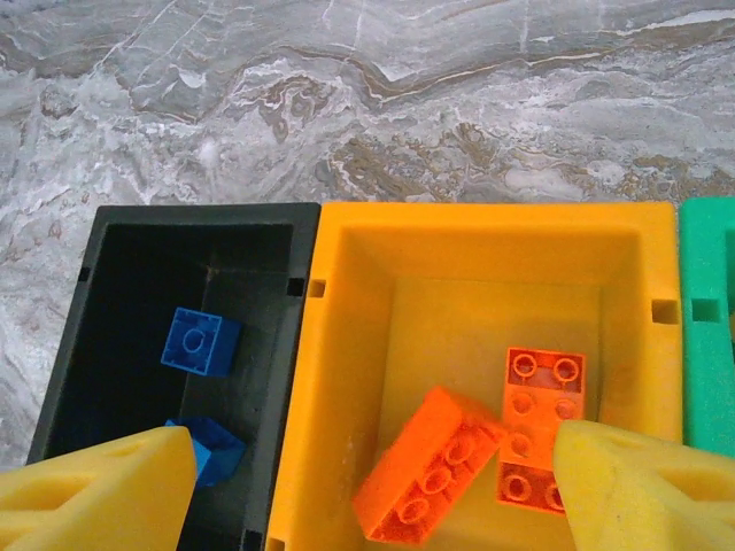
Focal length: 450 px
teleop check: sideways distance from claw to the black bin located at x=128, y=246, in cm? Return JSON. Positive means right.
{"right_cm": -12}
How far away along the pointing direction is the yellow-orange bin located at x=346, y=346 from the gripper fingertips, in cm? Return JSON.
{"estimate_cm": 8}
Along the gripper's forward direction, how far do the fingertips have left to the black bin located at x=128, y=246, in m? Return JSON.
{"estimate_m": 0.14}
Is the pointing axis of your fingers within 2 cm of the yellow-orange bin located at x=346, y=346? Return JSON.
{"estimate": false}
